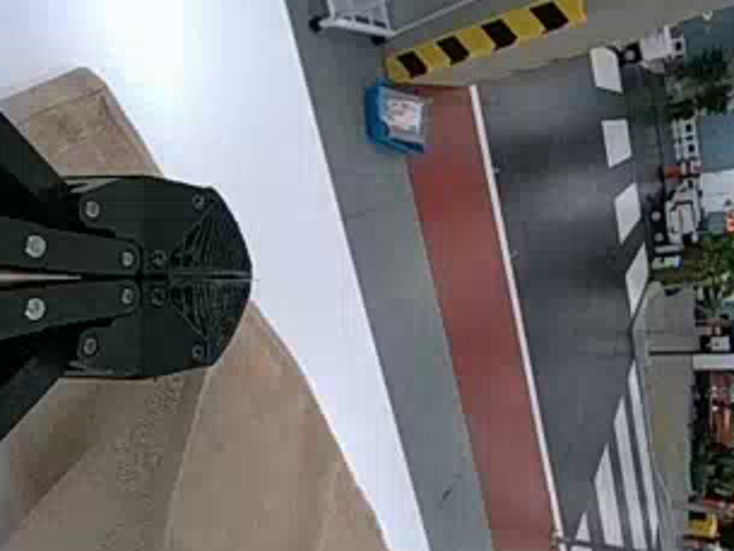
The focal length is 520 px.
Question: Is the separation between the towel seen at 263,434 and the camera under 0.9 ft?
Answer: No

Question: What's the depth to the spot at pixel 513,58 (feet)? Digits only.
Answer: 7.3

Question: How much distance separates the camera from the spot at pixel 703,542 (feet)? Digits only.
Answer: 22.2

Question: Give the depth of the spot at pixel 610,424 relative to the camera. (Unit: feet) Digits only.
Answer: 15.1

Question: How far from the camera would you say the spot at pixel 417,484 is (feet)? Digits only.
Answer: 6.7

Question: Which one's further back, the spot at pixel 326,191 or the spot at pixel 326,75?
Answer: spot at pixel 326,75

Question: What's the z-distance of the spot at pixel 540,323 from the camera (feet)? Digits only.
Answer: 11.1

